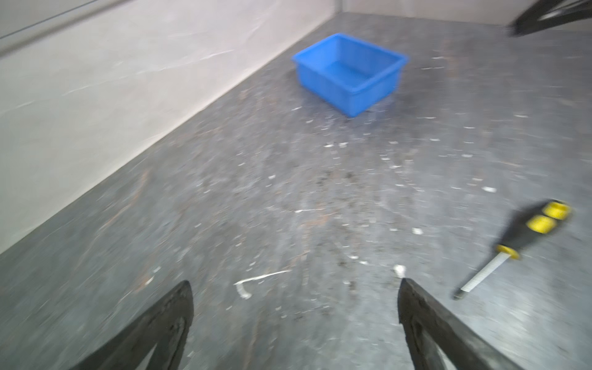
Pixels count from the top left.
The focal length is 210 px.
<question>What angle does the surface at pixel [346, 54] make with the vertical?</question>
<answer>8 degrees</answer>
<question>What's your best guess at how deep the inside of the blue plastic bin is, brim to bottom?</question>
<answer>6 cm</answer>
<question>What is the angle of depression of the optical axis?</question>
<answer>52 degrees</answer>
